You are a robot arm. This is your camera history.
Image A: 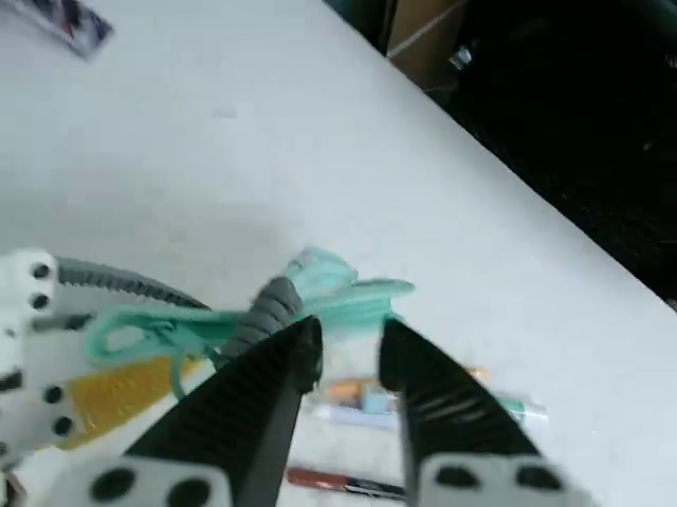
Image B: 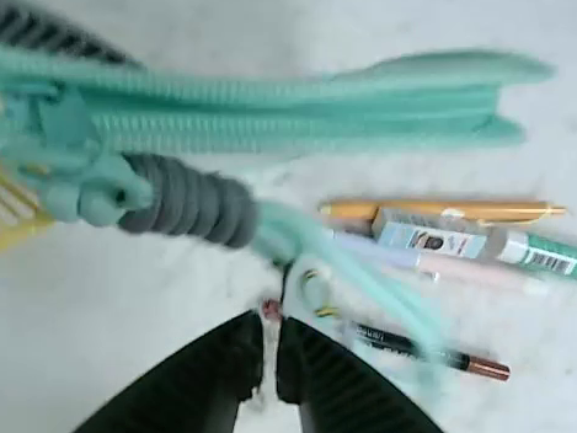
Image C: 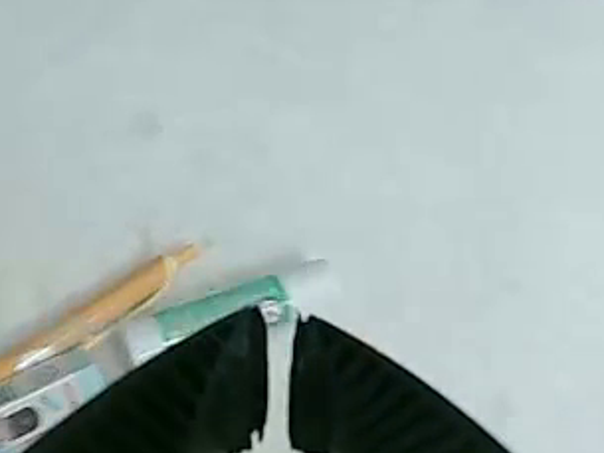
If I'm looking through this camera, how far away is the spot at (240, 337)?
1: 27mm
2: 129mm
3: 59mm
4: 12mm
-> 2: 129mm
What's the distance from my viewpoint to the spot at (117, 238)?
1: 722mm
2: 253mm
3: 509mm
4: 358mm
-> 4: 358mm
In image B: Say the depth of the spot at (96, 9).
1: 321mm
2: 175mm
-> 1: 321mm
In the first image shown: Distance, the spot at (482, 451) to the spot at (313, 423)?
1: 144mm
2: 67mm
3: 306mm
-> 3: 306mm
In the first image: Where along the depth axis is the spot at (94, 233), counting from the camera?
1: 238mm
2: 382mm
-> 2: 382mm
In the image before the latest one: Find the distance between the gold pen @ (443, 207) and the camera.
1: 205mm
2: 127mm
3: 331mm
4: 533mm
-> 3: 331mm
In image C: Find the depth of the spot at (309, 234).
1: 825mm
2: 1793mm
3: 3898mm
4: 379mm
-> 4: 379mm
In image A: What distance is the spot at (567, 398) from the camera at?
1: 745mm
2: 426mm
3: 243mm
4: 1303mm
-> 2: 426mm
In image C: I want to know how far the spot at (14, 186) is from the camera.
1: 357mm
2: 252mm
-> 1: 357mm
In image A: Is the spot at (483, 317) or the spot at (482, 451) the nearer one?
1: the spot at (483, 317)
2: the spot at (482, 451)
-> 2: the spot at (482, 451)
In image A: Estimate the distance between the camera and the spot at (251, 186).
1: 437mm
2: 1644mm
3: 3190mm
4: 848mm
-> 1: 437mm
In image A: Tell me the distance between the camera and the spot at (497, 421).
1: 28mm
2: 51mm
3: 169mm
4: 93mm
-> 4: 93mm
